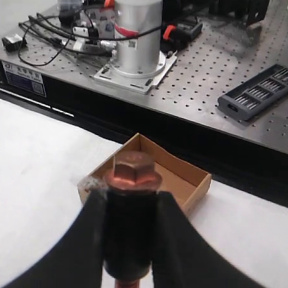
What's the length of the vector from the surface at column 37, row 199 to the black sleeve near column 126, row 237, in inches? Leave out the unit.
16.8
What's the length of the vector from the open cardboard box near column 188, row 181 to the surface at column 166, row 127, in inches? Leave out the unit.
4.5
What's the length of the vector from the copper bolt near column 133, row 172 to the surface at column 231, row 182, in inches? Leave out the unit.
18.4
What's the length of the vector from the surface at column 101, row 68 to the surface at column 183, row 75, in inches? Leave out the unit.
6.9
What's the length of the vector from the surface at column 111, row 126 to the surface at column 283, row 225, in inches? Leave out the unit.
13.7
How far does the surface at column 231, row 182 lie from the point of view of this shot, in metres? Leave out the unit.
0.552
